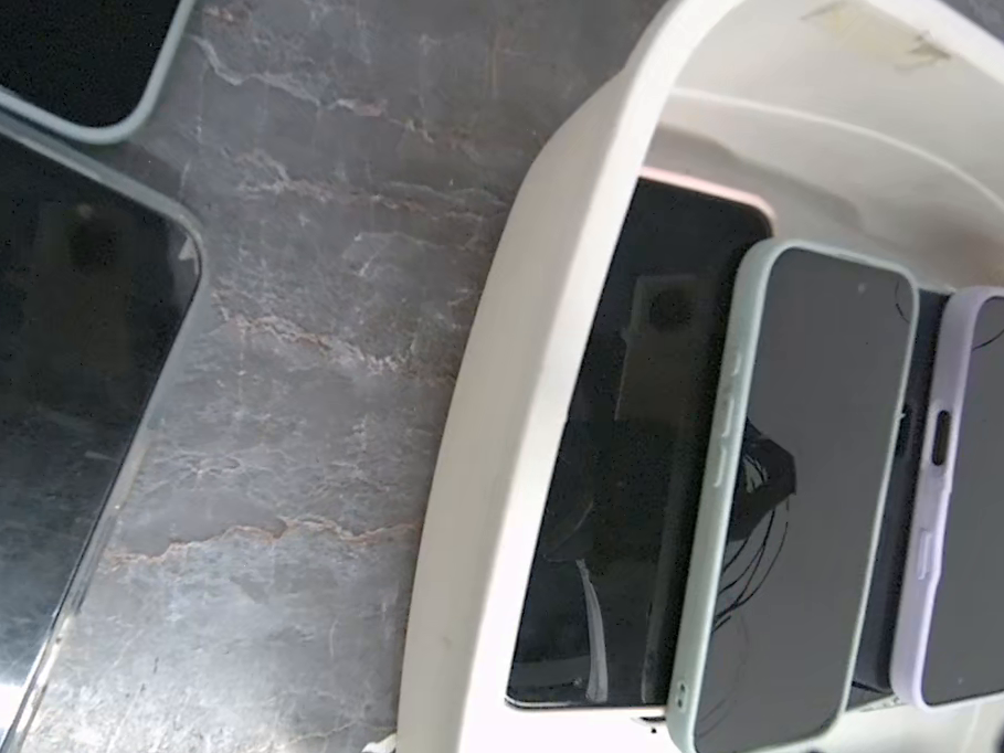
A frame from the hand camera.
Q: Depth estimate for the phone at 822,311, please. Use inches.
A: Around 8.5 inches
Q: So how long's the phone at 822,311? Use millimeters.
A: Around 141 millimeters
